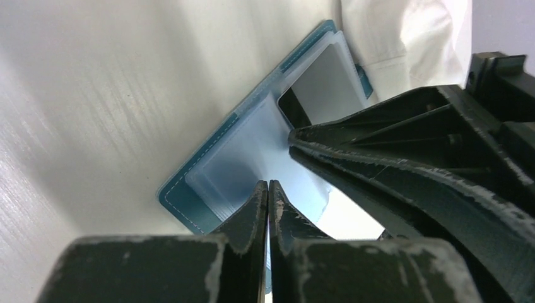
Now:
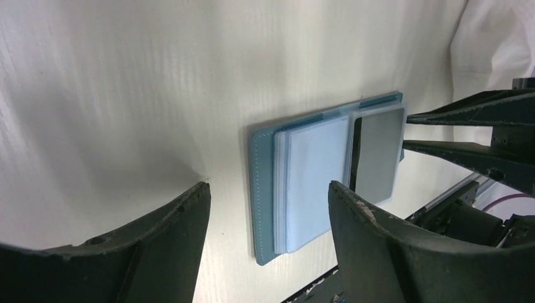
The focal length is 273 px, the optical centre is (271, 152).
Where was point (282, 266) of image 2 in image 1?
out of view
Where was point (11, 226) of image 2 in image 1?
out of view
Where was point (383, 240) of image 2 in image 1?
on the gripper
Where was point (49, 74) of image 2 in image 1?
out of view
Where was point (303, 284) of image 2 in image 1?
out of view
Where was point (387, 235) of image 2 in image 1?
on the gripper
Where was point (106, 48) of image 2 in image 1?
out of view
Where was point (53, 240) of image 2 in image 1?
out of view
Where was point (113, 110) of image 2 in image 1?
out of view
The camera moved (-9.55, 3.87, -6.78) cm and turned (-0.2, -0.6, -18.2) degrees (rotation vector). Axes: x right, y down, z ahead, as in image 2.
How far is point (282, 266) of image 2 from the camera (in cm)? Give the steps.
In image 1: out of view, so can't triangulate
Estimated depth ≈ 22.2 cm
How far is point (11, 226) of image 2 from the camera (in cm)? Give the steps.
In image 1: out of view, so can't triangulate
Estimated depth ≈ 10.6 cm
